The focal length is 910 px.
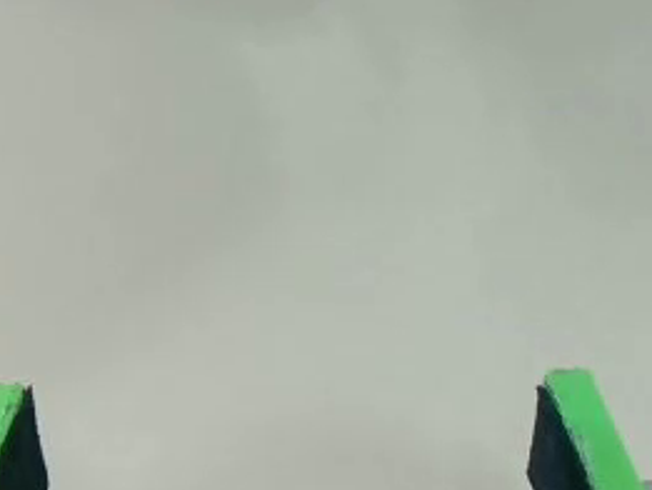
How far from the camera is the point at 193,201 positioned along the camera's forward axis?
338 millimetres

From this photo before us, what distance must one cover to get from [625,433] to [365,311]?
0.125 m

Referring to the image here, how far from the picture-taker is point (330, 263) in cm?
34.4

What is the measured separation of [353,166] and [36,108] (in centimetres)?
12.2

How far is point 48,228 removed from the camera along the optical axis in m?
0.339

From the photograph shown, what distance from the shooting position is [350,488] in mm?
368

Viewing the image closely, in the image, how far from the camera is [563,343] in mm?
355

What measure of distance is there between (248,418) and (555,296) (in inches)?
5.15

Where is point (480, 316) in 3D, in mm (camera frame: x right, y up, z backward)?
(60, -28, -351)

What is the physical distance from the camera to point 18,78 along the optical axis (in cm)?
32.5

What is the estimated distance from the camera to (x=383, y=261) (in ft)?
1.131

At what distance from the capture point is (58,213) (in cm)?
33.7

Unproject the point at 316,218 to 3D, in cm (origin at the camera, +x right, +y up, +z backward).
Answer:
(-0.4, 1.0, -34.0)

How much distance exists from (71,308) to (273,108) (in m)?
0.112

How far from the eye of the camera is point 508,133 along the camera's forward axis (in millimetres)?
334

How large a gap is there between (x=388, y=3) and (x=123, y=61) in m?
0.100

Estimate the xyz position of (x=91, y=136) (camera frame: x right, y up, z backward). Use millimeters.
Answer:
(-88, 40, -331)

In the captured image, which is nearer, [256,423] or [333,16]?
[333,16]

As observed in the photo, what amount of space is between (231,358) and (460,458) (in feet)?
0.338

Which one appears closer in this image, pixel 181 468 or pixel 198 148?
pixel 198 148

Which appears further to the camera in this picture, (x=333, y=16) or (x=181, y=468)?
(x=181, y=468)
